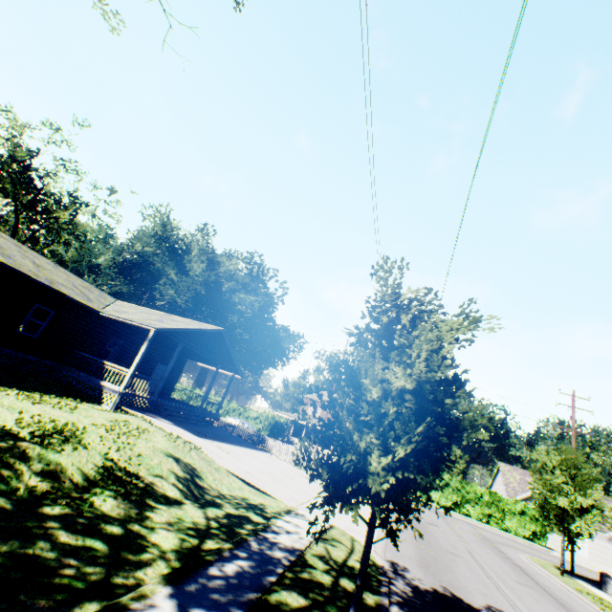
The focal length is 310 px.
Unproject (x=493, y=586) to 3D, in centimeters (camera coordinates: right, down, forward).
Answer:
(673, 1005, 1095)

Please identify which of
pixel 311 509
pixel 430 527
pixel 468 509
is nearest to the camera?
pixel 311 509

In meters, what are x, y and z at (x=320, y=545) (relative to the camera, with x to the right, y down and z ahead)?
(0.41, 6.70, 8.56)

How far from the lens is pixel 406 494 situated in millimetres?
4777

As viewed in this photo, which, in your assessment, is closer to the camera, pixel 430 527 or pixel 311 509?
pixel 311 509

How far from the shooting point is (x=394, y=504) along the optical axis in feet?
16.5

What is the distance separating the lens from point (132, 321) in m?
16.8

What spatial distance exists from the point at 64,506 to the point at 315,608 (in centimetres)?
490

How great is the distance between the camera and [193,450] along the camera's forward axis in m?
12.2

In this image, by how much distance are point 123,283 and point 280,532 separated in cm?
7789

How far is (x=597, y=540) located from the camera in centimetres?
3681

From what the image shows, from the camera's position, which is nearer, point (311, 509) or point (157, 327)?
point (311, 509)

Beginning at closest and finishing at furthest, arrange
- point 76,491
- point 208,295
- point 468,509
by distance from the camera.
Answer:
point 76,491 < point 468,509 < point 208,295

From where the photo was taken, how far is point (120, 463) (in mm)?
8148

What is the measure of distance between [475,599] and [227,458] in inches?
419

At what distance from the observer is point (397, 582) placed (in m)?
8.20

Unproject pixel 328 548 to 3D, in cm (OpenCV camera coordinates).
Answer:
(63, 678, 855)

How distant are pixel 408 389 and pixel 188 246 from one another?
7264cm

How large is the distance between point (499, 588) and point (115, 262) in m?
78.9

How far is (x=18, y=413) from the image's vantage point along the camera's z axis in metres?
8.26

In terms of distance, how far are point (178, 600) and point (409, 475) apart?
3.80 meters

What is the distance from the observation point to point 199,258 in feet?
230

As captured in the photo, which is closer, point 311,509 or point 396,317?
point 311,509
